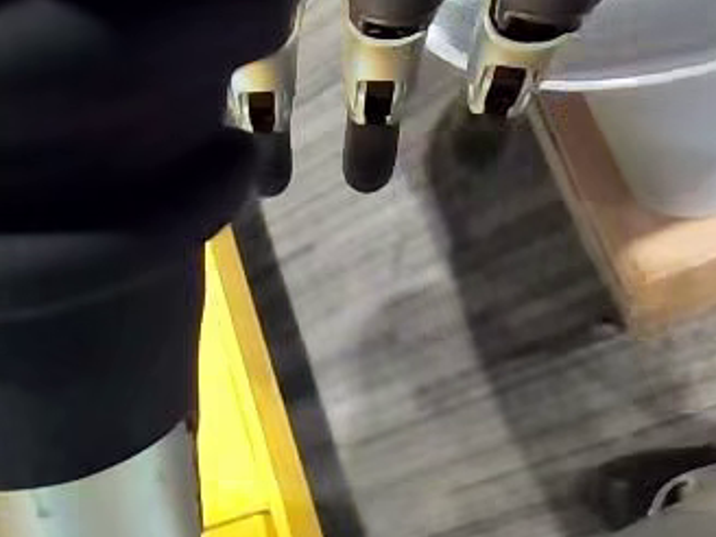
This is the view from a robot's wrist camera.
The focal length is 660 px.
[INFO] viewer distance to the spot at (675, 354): 59.3 cm
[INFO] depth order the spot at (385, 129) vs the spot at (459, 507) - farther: the spot at (459, 507)
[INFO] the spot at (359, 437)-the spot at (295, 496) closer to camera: the spot at (295, 496)
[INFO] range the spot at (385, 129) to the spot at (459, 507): 53.5 cm
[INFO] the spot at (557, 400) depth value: 61.8 cm
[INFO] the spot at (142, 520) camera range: 6.0 cm
